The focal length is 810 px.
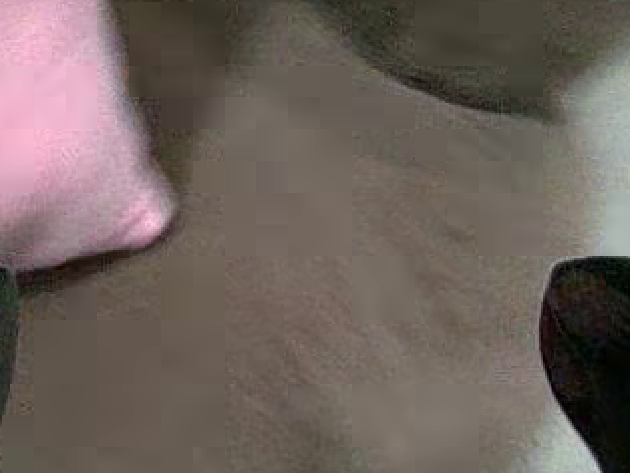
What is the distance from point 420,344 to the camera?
1.296ft

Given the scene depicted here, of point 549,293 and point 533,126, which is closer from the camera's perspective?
point 549,293

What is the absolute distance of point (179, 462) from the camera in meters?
0.340

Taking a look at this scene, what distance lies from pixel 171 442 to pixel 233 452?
0.027 metres

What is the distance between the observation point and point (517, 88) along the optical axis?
1.390ft

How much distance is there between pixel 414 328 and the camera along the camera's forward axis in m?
0.397

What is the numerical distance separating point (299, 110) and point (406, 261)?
0.342ft

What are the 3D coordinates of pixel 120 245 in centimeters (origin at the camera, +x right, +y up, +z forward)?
(-8.9, -0.4, 35.9)

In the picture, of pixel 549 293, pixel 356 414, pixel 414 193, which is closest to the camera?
pixel 549 293

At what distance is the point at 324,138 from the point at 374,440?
0.163 metres

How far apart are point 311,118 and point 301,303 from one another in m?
0.116

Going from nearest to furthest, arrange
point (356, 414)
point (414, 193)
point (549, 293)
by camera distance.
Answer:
point (549, 293), point (356, 414), point (414, 193)

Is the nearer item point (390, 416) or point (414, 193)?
point (390, 416)

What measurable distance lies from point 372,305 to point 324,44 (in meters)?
0.175

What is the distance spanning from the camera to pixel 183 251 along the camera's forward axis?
0.378 metres

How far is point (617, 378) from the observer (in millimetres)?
91

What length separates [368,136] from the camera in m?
0.451

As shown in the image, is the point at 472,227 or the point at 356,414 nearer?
the point at 356,414

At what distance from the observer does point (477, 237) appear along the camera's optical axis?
0.436 meters

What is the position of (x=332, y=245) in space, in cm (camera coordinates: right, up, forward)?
(0.8, -0.5, 40.4)

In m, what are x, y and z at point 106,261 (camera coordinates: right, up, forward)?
(-0.097, -0.012, 0.366)

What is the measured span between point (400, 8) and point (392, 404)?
0.205 meters

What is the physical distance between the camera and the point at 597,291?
9.3 cm
